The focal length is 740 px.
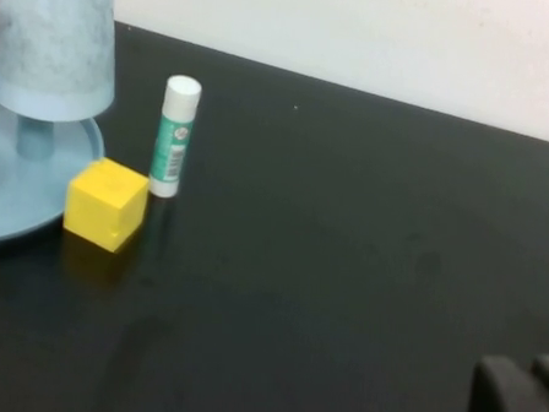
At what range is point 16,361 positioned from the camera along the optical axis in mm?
317

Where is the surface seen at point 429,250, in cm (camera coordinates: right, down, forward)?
(9.2, 2.7, 45.0)

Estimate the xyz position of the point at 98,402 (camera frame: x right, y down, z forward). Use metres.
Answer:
(-0.075, 0.084, 0.314)

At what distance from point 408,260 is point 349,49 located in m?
0.197

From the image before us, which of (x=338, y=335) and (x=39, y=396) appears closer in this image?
(x=39, y=396)

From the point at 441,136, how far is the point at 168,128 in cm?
23.5

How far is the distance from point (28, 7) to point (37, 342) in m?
0.151

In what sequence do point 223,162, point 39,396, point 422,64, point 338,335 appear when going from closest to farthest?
point 39,396
point 338,335
point 223,162
point 422,64

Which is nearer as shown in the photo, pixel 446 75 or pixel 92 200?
pixel 92 200

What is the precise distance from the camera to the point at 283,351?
1.189 feet

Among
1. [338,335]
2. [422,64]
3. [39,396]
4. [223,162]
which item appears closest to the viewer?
[39,396]

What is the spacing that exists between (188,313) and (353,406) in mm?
90

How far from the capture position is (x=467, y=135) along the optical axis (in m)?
0.562

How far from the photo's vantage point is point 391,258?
0.435 m

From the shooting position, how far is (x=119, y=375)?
32.6 cm

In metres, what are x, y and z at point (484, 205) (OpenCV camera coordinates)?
(0.137, 0.000, 0.499)

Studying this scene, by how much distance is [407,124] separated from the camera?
55.0cm

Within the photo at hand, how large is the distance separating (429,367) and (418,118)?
0.234 m

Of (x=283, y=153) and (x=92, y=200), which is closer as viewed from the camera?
(x=92, y=200)

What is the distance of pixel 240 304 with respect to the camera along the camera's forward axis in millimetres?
377

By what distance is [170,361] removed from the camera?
0.340 meters

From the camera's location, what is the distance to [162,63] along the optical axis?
1.728 ft

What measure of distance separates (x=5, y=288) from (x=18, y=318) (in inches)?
0.73
